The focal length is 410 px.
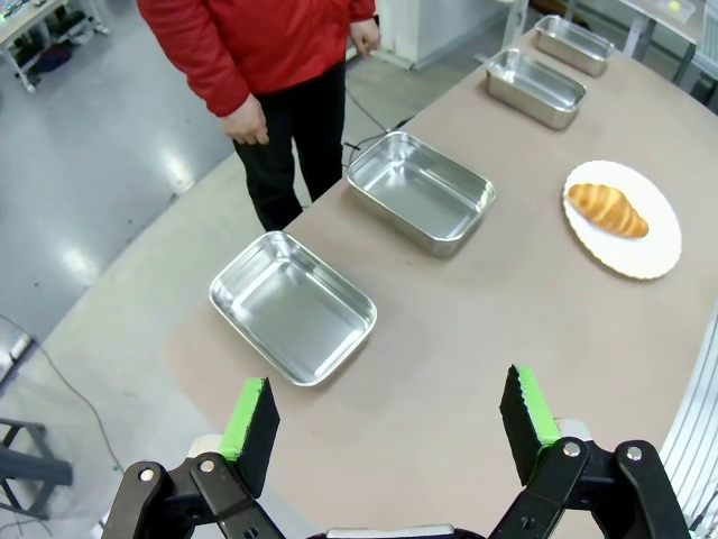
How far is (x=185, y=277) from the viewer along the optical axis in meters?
1.588

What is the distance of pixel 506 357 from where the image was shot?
0.469 metres

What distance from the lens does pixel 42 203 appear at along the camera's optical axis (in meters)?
1.868

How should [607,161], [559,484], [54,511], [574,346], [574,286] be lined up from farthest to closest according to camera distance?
[54,511], [607,161], [574,286], [574,346], [559,484]

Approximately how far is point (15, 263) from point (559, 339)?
2.486 m

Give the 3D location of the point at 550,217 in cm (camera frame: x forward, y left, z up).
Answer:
(56.1, -28.6, 8.7)

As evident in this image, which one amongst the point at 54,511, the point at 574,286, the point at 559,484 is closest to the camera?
the point at 559,484

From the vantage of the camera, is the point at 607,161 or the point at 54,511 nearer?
the point at 607,161

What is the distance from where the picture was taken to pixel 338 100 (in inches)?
39.38

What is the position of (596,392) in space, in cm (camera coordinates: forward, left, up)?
(43.8, -29.8, -14.7)

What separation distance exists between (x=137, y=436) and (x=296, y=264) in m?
1.228

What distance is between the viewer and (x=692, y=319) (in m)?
0.469

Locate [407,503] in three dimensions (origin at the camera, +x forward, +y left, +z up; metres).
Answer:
(0.397, -0.053, -0.250)

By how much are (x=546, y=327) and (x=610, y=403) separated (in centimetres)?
13.4

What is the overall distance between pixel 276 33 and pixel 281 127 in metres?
0.314

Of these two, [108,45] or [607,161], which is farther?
[108,45]

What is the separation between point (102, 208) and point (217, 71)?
1.602 metres

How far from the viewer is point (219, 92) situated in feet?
2.176

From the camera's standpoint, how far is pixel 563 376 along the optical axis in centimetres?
45.1

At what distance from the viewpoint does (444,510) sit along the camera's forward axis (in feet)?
1.281

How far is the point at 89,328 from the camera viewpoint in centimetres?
149.8

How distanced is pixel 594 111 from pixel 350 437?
0.740 metres

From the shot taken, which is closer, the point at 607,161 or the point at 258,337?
the point at 258,337
